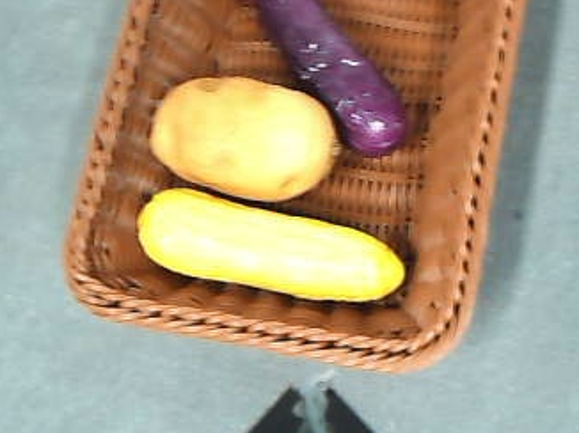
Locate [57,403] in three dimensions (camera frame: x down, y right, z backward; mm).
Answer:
(100, -123, -429)

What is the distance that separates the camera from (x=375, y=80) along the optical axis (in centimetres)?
39.1

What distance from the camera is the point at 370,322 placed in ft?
1.218

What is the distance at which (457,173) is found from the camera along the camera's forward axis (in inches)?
14.76

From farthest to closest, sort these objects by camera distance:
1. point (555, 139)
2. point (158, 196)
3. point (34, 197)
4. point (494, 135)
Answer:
point (34, 197), point (555, 139), point (158, 196), point (494, 135)

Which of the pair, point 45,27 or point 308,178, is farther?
point 45,27

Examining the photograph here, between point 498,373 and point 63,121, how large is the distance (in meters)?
0.282

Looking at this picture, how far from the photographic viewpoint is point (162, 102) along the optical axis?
400 mm

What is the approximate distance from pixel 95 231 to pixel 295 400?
280 millimetres

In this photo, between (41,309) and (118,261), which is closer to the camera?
(118,261)

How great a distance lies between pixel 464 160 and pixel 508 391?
12.0cm

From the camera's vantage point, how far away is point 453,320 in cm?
34.5

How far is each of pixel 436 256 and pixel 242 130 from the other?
108mm

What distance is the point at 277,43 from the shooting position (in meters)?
0.421

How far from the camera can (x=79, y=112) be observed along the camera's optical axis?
0.473 m

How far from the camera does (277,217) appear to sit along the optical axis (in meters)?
0.385

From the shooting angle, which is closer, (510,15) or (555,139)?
(510,15)

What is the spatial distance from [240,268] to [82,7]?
0.210m

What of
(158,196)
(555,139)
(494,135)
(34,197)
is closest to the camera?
(494,135)

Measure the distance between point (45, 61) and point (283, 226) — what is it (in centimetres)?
19.9

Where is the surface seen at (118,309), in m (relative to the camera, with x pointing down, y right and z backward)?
(0.043, -0.079, -0.369)

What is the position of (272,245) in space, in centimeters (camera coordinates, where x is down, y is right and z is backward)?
(1.4, -0.8, -38.0)

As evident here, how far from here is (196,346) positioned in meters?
0.425
